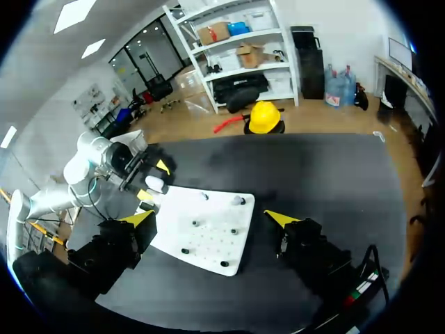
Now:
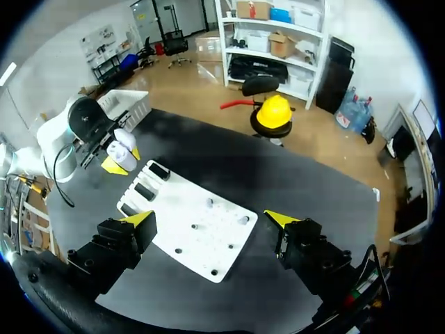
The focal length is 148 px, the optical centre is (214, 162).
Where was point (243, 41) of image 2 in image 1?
[217, 65]
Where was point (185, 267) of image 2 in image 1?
[194, 266]
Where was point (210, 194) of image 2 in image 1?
[205, 191]
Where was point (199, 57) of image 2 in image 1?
[184, 94]
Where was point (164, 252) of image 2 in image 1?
[172, 256]
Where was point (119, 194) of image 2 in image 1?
hidden
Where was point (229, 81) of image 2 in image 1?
[218, 108]
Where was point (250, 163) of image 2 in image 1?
[237, 155]
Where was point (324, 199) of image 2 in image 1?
[322, 159]
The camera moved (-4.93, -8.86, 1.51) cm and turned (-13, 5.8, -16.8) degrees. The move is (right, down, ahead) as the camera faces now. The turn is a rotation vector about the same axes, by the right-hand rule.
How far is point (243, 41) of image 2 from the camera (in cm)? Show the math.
Match in image 1: (217, 65)
Lens distortion: too large to triangulate
Depth by eye ~ 130.7 cm
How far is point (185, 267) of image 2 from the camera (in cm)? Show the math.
Match in image 1: (194, 266)
Lens distortion: too large to triangulate
Depth by eye ~ 23.1 cm
